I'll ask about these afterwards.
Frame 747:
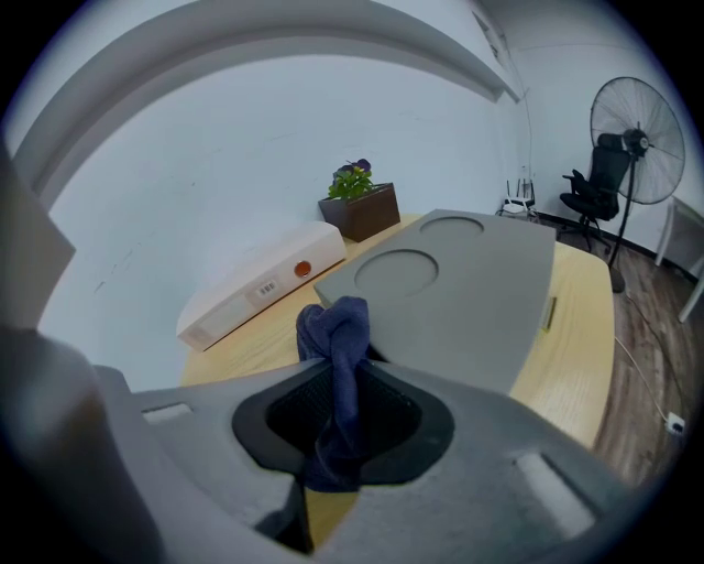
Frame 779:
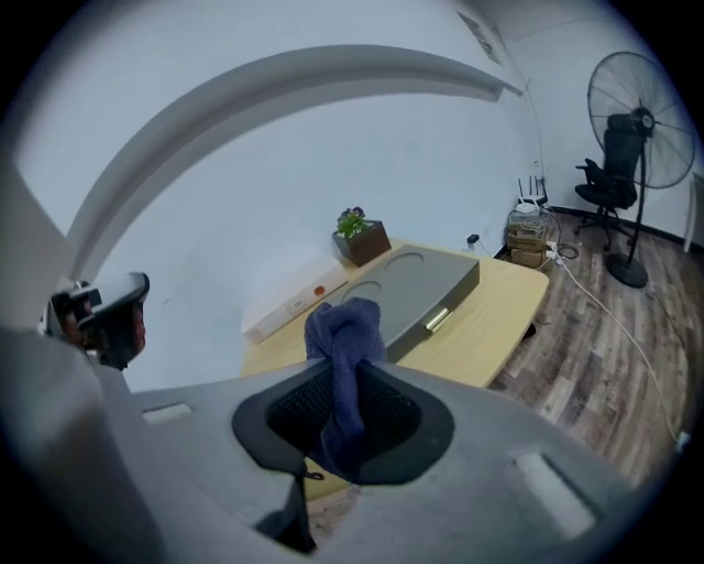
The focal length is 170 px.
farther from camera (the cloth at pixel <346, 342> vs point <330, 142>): Point <330, 142>
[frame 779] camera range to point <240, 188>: 465 millimetres
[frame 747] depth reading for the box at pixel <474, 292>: 105 millimetres
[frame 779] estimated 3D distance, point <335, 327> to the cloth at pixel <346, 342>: 13 millimetres
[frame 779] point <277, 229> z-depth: 554 millimetres
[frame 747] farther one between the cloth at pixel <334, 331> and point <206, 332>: Point <206, 332>
